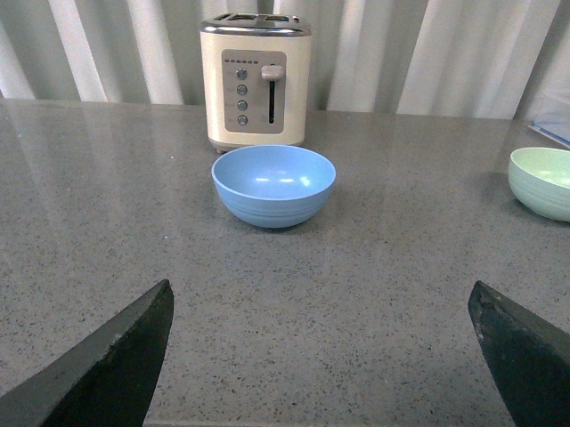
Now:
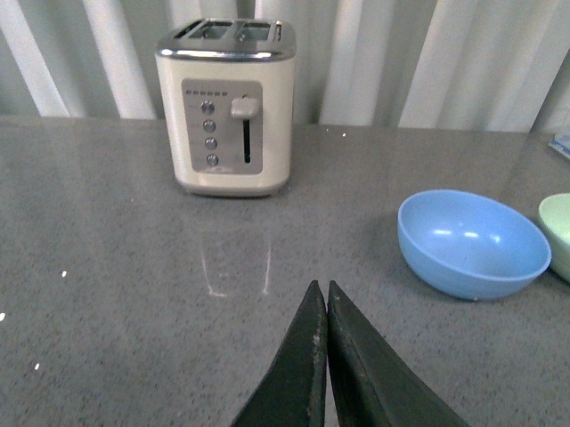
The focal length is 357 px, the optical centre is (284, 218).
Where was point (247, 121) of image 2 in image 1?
[273, 85]
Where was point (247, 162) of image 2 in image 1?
[271, 122]
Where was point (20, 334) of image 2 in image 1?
[98, 233]
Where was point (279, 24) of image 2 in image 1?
[295, 18]
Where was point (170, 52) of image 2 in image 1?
[213, 29]
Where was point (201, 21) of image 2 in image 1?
[231, 14]
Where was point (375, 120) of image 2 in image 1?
[375, 108]
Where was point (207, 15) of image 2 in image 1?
[234, 12]
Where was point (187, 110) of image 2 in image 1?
[224, 76]
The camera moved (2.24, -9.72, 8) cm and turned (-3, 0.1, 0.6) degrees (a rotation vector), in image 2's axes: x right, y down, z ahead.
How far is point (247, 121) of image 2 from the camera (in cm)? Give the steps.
Match in image 1: (273, 85)
Lens distortion: small
Corrected for the turn = (273, 85) rotated by (3, -0.1, -0.6) degrees = (271, 63)
Shift in y = 63 - 121 = -58 px
Pixels from centre = 63 - 218 = -155 px
Depth = (focal length * move down - pixels from centre * move ahead) / shift = (357 * (-9.72) - (-155) * 8) / (-58) = (-3470.04 - (-1240)) / (-58) = -2230.04 / (-58) = 38.4 cm
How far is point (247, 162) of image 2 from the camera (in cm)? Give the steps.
Match in image 1: (271, 122)
Lens distortion: small
Corrected for the turn = (271, 122) rotated by (3, -0.1, -0.6) degrees = (269, 102)
Shift in y = 102 - 162 = -60 px
Pixels from centre = 102 - 218 = -116 px
Depth = (focal length * move down - pixels from centre * move ahead) / shift = (357 * (-9.72) - (-116) * 8) / (-60) = (-3470.04 - (-928)) / (-60) = -2542.04 / (-60) = 42.4 cm
